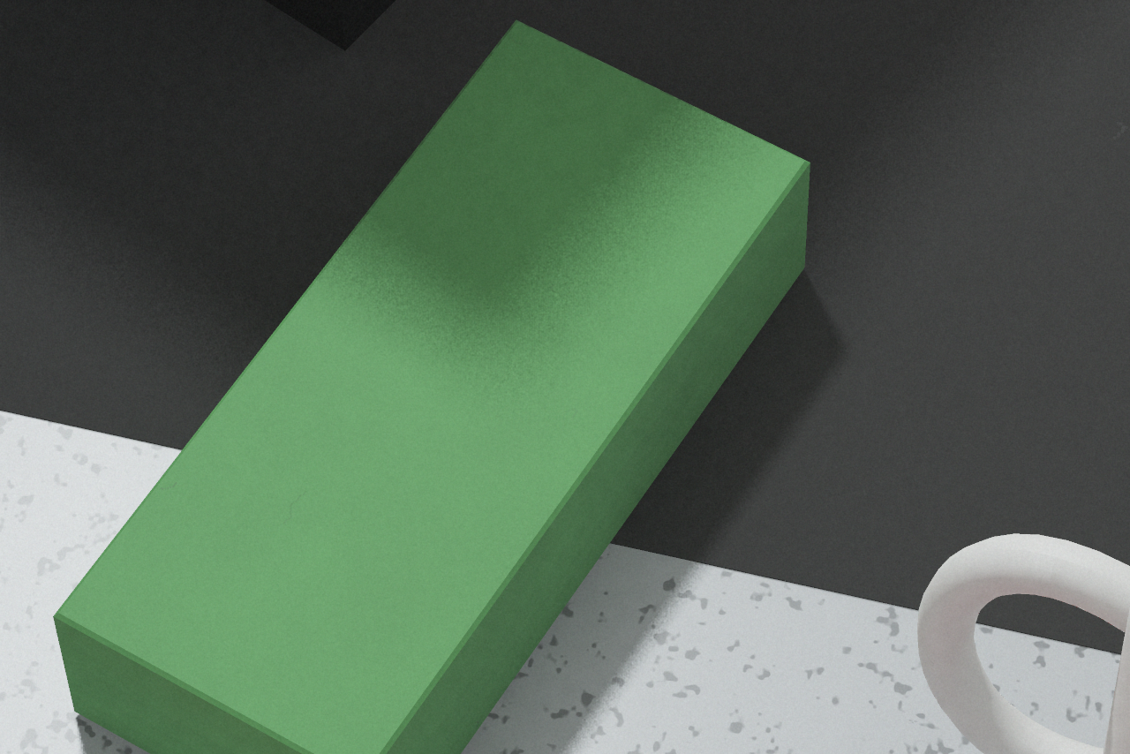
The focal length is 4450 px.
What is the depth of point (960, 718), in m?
0.781
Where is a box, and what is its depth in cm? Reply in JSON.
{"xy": [443, 424], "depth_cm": 81.5}
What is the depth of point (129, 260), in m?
0.881
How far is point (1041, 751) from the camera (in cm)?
78.5
